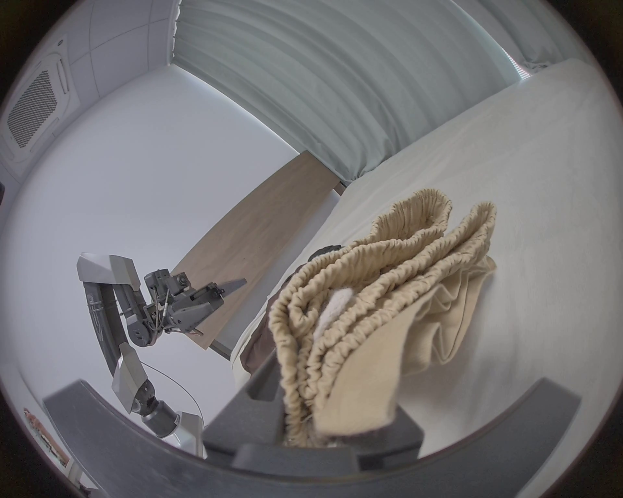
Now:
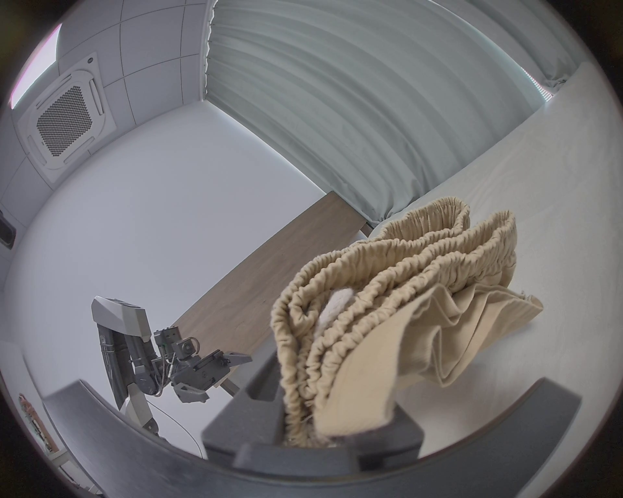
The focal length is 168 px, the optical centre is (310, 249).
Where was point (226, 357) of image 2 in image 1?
[220, 287]
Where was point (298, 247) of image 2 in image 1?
[273, 204]
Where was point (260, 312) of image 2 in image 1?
[240, 269]
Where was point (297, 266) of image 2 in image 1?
[273, 223]
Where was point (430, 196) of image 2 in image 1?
[400, 157]
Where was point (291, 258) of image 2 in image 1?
[268, 215]
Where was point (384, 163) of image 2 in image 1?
[358, 123]
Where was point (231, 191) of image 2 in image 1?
[203, 153]
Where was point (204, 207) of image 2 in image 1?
[175, 170]
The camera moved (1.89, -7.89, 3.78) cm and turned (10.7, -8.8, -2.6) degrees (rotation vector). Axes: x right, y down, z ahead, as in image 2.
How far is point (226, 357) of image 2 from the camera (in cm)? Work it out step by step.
In image 1: (220, 287)
Lens distortion: too large to triangulate
Depth ≈ 26.2 cm
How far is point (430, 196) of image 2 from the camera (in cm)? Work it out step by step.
In image 1: (400, 157)
Lens distortion: too large to triangulate
Depth ≈ 79.7 cm
